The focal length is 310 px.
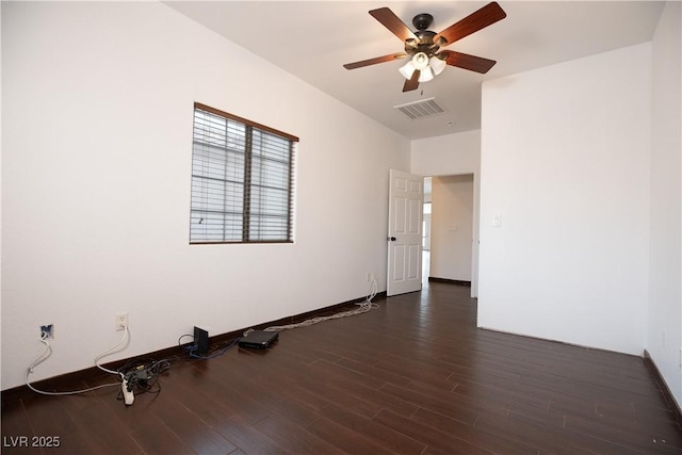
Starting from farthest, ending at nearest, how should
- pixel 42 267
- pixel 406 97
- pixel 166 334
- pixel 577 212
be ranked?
pixel 406 97, pixel 577 212, pixel 166 334, pixel 42 267

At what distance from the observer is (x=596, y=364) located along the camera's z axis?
250cm

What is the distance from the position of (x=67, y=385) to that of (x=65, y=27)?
7.33ft

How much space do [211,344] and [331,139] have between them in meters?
2.70

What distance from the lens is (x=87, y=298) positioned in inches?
81.1

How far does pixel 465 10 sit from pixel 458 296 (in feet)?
13.1

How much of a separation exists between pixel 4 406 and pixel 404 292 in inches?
178

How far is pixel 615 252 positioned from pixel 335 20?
3128 millimetres

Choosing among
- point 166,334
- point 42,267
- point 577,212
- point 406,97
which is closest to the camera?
point 42,267

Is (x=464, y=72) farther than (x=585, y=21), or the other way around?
(x=464, y=72)

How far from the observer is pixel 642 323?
270 centimetres

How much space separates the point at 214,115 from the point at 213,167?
463 mm

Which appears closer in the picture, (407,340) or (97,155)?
(97,155)

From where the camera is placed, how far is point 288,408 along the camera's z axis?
1.79 metres

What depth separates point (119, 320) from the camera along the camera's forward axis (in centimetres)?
220

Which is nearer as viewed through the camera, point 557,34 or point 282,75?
point 557,34

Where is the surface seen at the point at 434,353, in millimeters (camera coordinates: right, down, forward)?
(788, 1063, 2662)

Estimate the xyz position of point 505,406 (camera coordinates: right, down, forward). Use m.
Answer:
(0.97, 1.05, 1.85)

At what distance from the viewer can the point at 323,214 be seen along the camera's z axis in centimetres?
388

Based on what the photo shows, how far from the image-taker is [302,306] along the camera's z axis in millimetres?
3615

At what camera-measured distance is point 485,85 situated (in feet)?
11.3

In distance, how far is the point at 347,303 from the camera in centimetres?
429

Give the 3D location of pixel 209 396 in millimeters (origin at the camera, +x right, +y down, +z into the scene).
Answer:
(-793, 1021, 1896)
